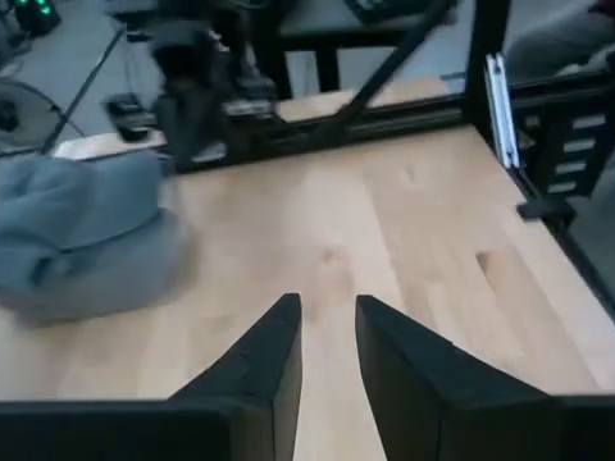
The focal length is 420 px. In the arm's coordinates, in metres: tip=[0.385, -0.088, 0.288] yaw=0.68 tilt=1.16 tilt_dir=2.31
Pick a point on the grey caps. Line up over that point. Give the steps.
Grey caps: pixel (76, 237)
Spot straight below the gripper: below the image
Offset right in the image ≈ -0.262 m
Offset up in the image ≈ 0.256 m
Image right, in the arm's axes = (cos(yaw), sin(yaw)) = (cos(0.68), sin(0.68)) = (0.778, 0.629)
Image up, in the arm's axes = (-sin(yaw), cos(yaw)) = (-0.629, 0.778)
Move = offset right × image right + offset up × image up = -0.262 × (0.778, 0.629) + 0.256 × (-0.629, 0.778) = (-0.365, 0.034) m
Goal = tip + move = (0.385, -0.088) + (-0.365, 0.034) = (0.020, -0.054) m
Length of the move = √((-0.365)² + 0.034²) = 0.367 m
Lined up before the move (within 0.02 m)? 0.367 ≥ 0.02, so no
